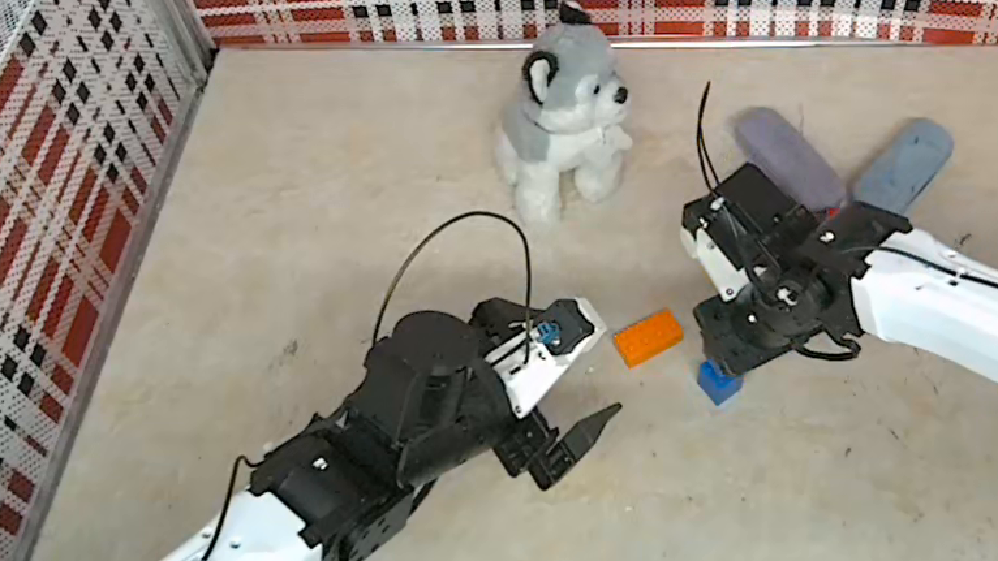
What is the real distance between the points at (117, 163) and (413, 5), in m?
0.398
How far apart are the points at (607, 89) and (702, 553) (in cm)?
44.3
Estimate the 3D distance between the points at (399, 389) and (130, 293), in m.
0.580
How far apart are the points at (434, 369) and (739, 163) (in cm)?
59.6
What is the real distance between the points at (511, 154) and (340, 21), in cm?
36.1
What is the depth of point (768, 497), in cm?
87.4
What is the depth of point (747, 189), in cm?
70.5
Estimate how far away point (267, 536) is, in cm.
54.5
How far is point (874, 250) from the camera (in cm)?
61.5
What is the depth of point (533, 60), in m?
0.915
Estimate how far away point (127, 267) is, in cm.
108.5
